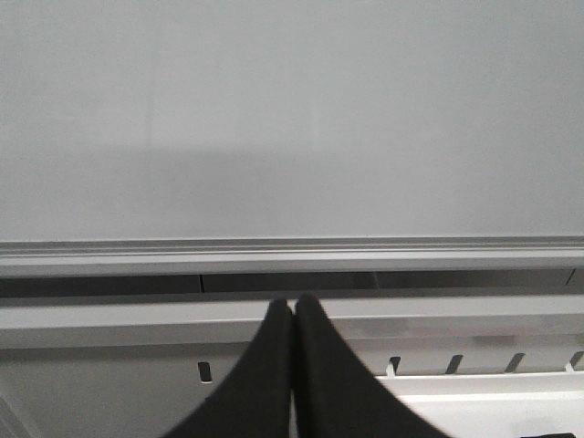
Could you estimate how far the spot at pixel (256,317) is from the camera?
252 mm
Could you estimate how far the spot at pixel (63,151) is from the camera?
203 mm
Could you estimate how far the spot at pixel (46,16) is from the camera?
172 mm
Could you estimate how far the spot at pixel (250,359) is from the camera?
83 mm
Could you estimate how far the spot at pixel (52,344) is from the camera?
270 mm
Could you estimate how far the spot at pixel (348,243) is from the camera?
212 mm
